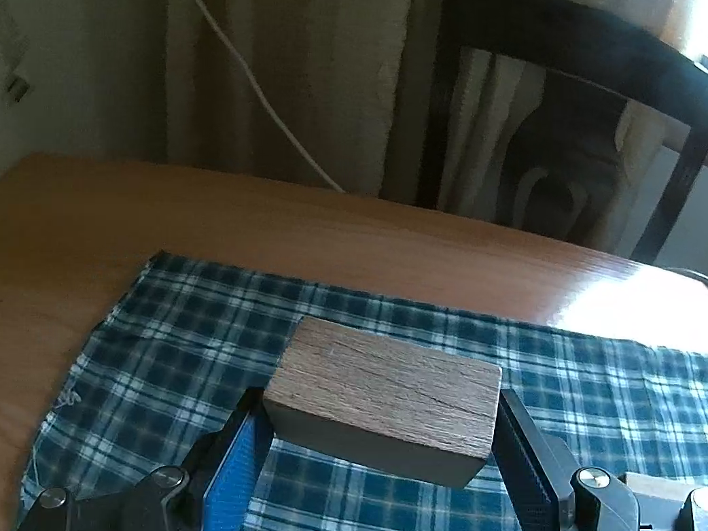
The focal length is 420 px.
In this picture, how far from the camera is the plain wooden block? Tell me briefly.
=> About 10.4 cm.
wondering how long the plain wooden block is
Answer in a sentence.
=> I'd put the plain wooden block at 5.9 cm.
